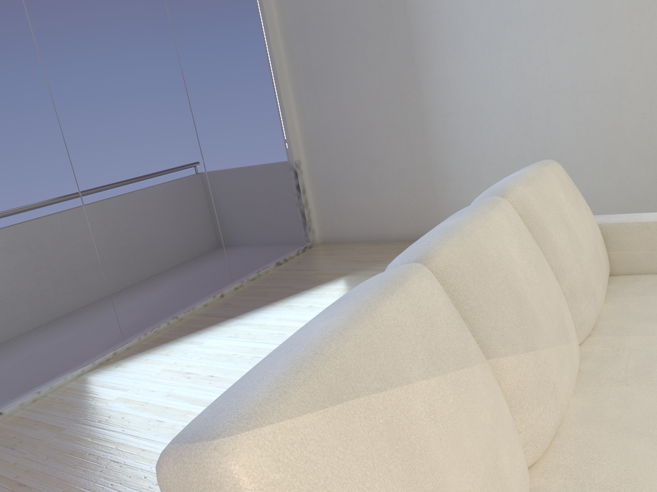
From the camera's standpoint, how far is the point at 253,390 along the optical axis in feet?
2.41

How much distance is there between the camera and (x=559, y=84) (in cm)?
370

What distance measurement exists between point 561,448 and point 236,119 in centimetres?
356

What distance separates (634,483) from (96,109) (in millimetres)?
3181

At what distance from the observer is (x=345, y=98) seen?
4.54 meters

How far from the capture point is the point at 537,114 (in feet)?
12.6

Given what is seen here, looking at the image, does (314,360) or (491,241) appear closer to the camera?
(314,360)

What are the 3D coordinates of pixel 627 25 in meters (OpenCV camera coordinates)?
(1.79, -1.32, 3.41)

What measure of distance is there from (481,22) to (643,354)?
2930mm

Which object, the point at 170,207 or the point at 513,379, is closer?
the point at 513,379

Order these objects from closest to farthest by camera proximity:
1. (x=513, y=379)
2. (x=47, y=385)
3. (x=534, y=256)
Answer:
(x=513, y=379) < (x=534, y=256) < (x=47, y=385)

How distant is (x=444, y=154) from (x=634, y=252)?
7.53 feet

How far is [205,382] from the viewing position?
108 inches

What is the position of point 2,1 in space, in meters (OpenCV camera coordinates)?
(-1.64, -1.23, 2.86)

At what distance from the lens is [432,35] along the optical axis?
4033 millimetres

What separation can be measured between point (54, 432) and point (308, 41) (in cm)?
337

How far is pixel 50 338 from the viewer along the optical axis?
3.03m

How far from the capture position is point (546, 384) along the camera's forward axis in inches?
49.3

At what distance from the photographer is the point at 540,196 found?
171 cm

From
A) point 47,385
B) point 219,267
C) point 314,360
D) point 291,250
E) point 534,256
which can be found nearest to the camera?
point 314,360

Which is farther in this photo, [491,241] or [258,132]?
[258,132]

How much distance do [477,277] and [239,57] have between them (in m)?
3.61

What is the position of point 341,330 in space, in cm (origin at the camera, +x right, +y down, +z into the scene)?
(2, 13, 85)
